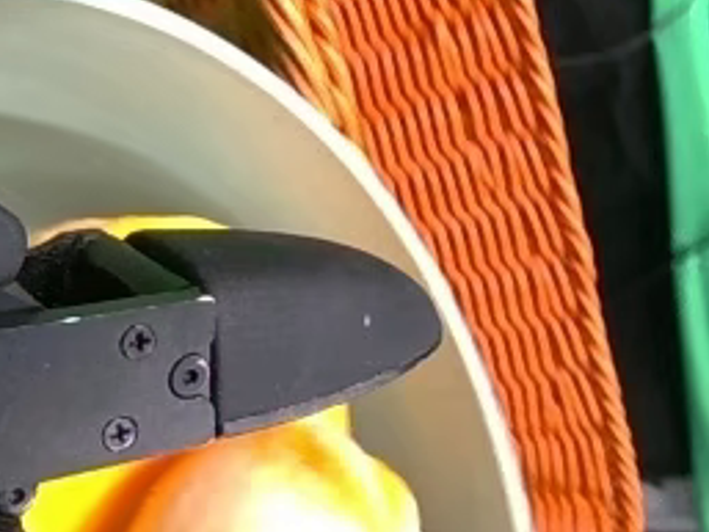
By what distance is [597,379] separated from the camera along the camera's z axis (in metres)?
0.437

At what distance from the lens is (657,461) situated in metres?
0.956

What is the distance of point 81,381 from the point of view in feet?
0.331

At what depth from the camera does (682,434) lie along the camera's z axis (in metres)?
0.936

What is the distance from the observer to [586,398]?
1.434ft

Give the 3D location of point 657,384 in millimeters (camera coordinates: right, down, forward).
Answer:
(243, 95, 920)

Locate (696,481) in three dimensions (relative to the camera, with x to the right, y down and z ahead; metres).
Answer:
(0.277, 0.175, 0.937)

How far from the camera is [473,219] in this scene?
413 mm

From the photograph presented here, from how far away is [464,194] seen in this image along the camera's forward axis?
41.1 cm

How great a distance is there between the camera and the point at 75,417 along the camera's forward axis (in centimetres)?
10.1

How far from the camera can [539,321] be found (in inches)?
16.73

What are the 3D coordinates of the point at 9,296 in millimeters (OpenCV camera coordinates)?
(-32, 3, 99)
